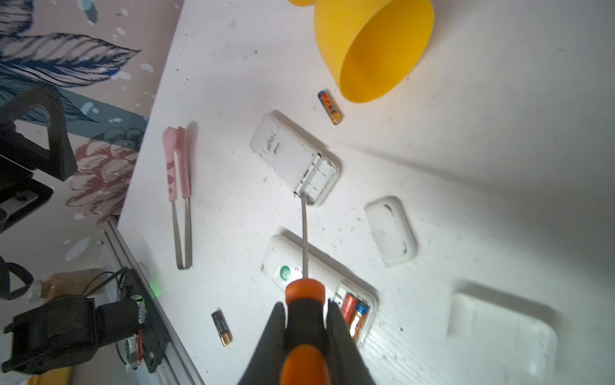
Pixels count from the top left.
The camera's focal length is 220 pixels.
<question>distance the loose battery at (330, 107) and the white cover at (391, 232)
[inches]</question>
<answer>~5.4 inches</answer>
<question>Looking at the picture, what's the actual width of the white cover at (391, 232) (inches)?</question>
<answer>~1.3 inches</answer>
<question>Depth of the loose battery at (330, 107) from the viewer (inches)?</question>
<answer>~9.4 inches</answer>
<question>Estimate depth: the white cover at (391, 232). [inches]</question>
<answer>~7.4 inches</answer>
